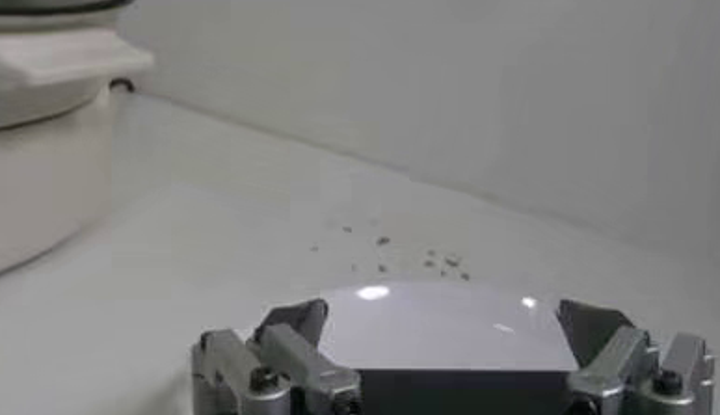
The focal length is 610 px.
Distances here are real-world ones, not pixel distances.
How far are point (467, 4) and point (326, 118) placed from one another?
18.3cm

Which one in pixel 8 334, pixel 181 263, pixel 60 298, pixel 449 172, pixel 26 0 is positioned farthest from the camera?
pixel 449 172

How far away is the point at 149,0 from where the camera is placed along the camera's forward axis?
63.8 centimetres

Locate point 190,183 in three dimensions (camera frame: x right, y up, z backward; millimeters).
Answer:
(-137, 21, -513)

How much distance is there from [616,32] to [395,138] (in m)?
0.232

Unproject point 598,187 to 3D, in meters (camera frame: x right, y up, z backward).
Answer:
(0.230, 0.020, -0.568)

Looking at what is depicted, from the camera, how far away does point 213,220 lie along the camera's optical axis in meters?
0.463

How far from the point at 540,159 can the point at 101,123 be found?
15.02 inches

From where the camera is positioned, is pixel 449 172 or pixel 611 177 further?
pixel 449 172

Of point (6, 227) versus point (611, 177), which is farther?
point (611, 177)

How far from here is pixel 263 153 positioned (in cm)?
59.5

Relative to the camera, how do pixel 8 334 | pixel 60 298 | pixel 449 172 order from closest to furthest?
pixel 8 334
pixel 60 298
pixel 449 172

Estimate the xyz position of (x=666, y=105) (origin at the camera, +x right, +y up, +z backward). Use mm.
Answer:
(278, 92, -521)

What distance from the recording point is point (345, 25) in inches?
23.06

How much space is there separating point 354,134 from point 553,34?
0.719ft

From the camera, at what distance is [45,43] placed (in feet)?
0.975

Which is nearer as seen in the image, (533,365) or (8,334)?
(8,334)

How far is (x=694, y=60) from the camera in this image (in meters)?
0.501

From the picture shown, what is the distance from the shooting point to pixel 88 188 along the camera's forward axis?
39.8cm

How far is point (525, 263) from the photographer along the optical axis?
49.5 cm

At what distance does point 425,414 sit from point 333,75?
493 millimetres

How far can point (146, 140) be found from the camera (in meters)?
0.570

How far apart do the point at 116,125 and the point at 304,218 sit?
0.734ft
